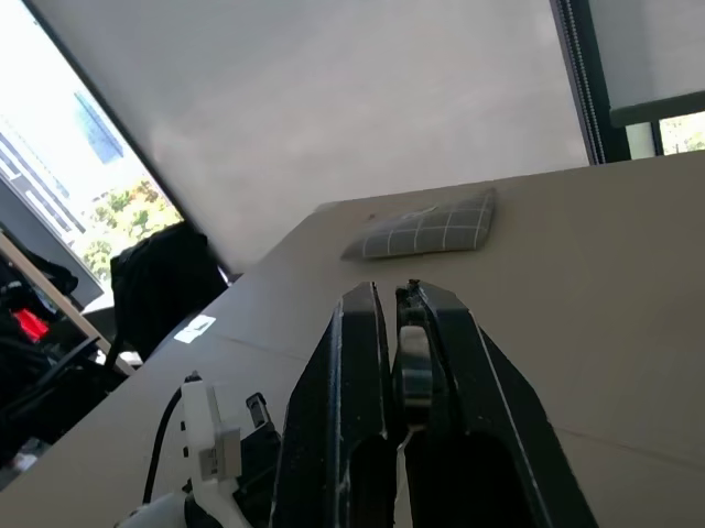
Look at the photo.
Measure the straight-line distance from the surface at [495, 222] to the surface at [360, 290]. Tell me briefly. Somewhere around 505 mm.
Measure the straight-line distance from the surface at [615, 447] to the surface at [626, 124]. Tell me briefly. Somewhere around 542 mm.
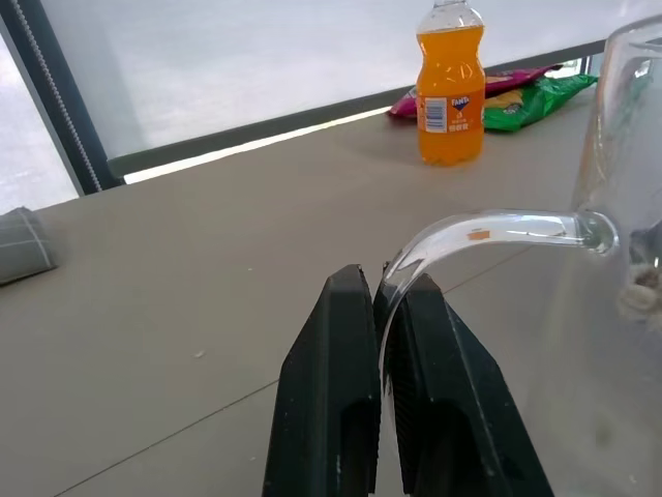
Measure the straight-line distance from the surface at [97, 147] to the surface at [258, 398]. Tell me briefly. Somewhere around 543 mm.
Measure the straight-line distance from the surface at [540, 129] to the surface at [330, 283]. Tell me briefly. Somewhere around 462 mm.
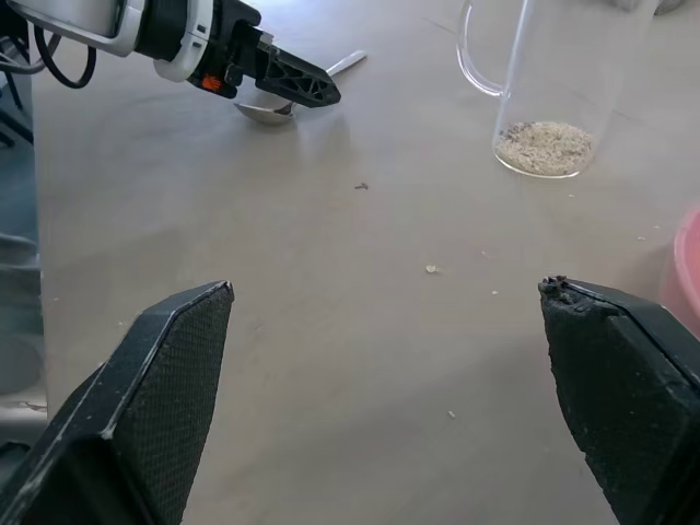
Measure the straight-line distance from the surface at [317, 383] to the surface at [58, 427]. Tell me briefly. Somewhere around 127 mm.
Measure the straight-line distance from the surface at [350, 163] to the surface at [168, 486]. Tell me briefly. Somewhere around 251 mm.
